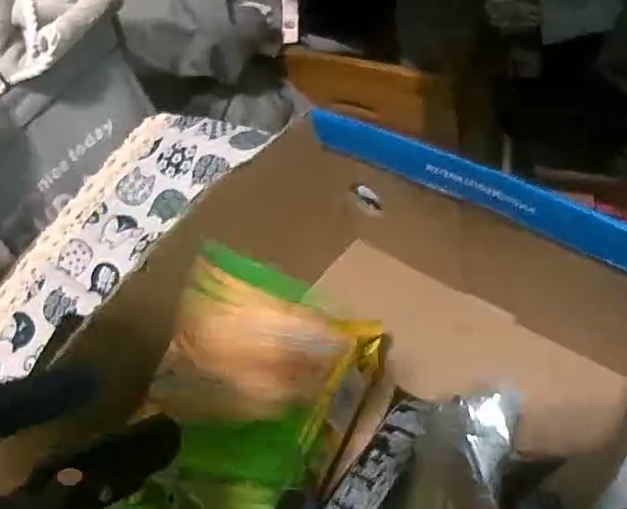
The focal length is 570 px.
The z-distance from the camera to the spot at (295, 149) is 31.8 cm.
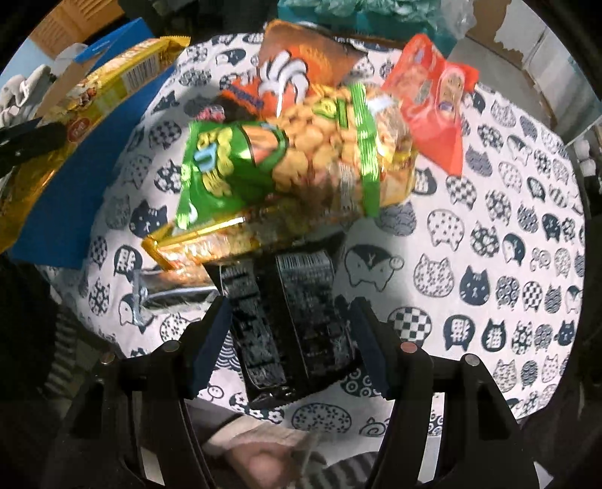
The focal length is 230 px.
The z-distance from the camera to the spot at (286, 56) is 12.8 cm.
